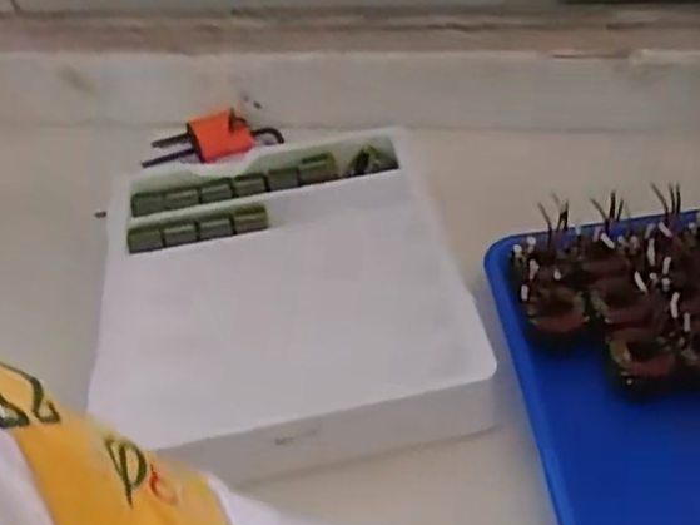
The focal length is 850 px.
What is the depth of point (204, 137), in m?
0.811
